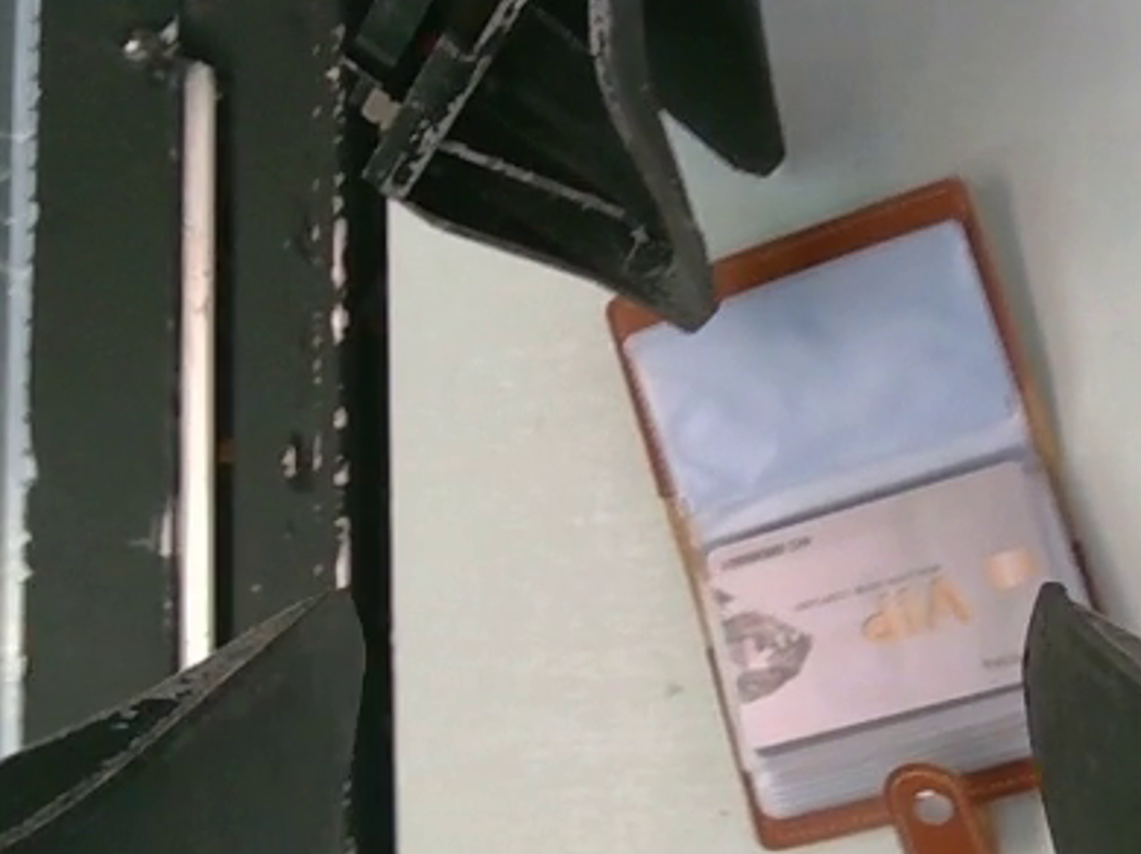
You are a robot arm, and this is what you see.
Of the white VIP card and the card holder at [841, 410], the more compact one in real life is the white VIP card.
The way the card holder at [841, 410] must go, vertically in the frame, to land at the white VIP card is down.
